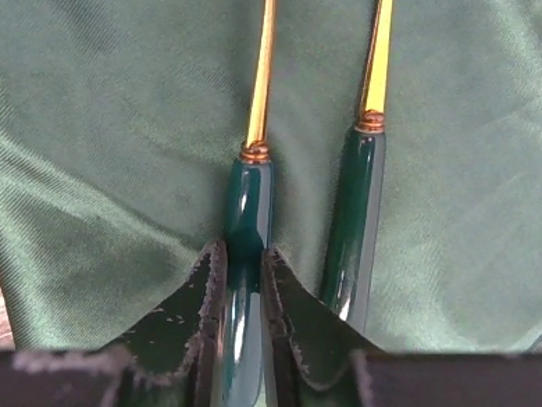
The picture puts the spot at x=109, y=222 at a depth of 137 mm.
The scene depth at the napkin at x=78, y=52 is 118 mm.
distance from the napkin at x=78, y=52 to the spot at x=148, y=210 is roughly 43 mm
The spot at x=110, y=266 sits 142 mm from the camera.
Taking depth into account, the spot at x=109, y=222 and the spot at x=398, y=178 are 88 mm apart.
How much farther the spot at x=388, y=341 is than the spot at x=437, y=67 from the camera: 41 mm.
